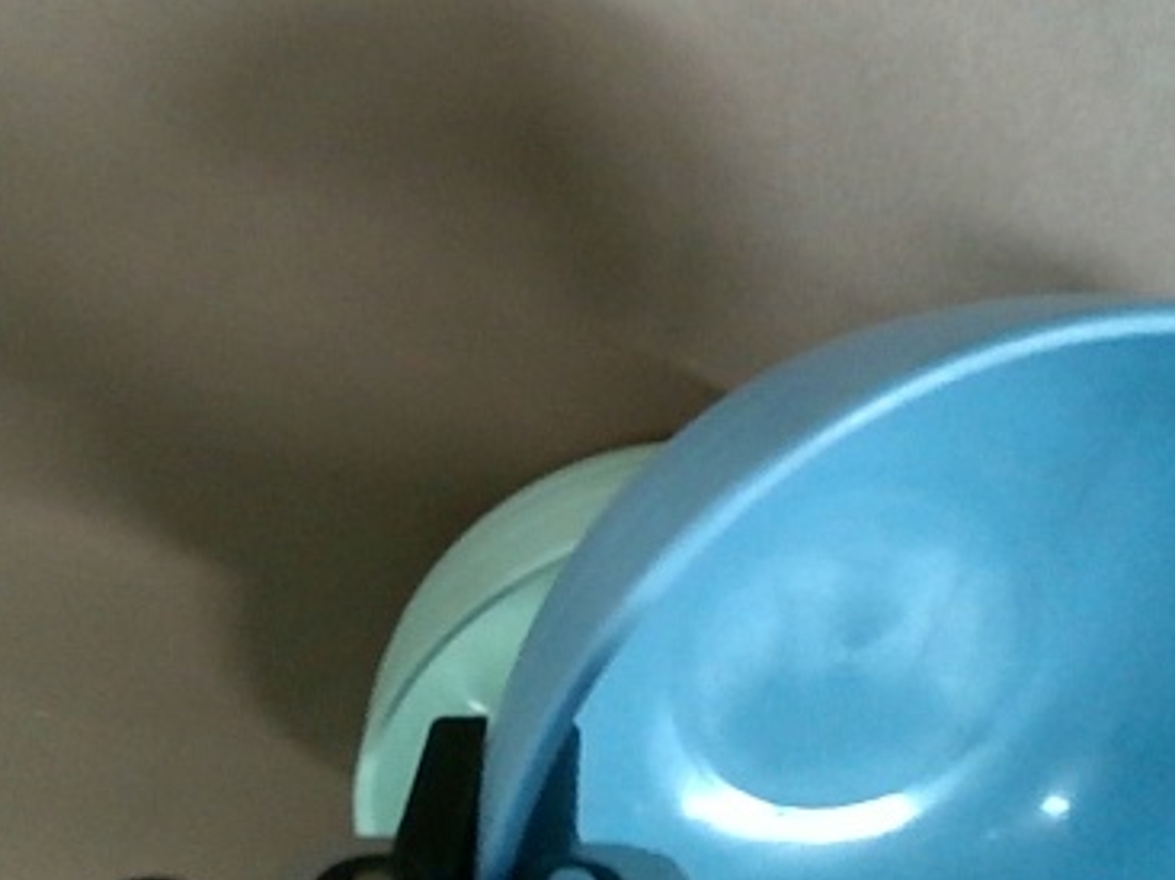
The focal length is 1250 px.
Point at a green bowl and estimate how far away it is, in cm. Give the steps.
Pixel: (481, 641)
Edge pixels: (353, 807), (574, 462)
Size in pixels = sqrt((574 - 353)**2 + (807 - 462)**2) = 410 px
True size ~ 7.5 cm
Depth = focal length * true size / size in pixels = 1250 * 7.5 / 410 = 22.9 cm
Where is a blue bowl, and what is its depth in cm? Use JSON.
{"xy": [1086, 673], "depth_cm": 18.4}
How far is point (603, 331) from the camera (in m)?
0.26
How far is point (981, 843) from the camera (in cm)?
18.9
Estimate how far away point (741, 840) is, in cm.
18.9
